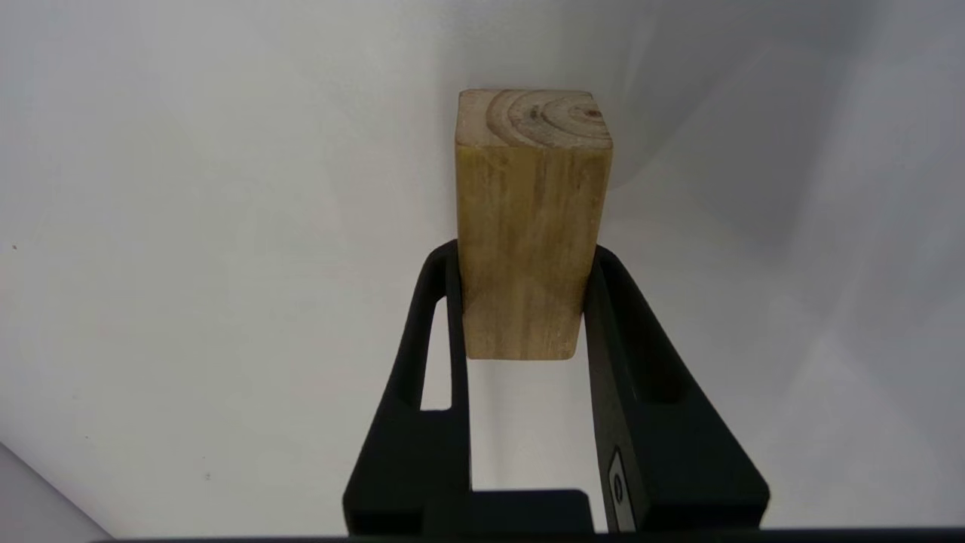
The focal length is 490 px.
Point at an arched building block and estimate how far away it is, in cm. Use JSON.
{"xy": [532, 219], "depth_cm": 9.5}
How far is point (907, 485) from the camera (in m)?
0.175
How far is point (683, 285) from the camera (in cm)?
14.0
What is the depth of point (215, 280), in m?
0.178
